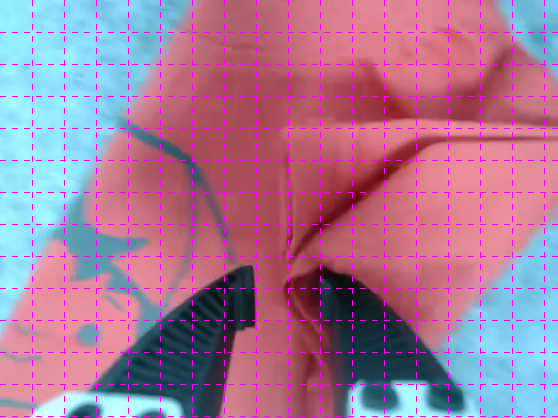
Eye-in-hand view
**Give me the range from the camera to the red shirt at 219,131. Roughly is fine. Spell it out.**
Fifteen centimetres

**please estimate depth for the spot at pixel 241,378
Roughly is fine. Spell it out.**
Fourteen centimetres

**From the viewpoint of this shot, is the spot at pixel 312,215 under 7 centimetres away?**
No

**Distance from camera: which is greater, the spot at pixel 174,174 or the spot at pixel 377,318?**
The spot at pixel 174,174

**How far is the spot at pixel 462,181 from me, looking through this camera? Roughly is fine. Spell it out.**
Twelve centimetres

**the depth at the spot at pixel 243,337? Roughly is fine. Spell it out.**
Fourteen centimetres

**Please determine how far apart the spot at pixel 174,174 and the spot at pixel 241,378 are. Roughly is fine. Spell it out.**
Eight centimetres

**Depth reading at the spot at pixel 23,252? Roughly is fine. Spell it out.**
Sixteen centimetres

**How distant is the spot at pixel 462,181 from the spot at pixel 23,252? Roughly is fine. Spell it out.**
Seventeen centimetres

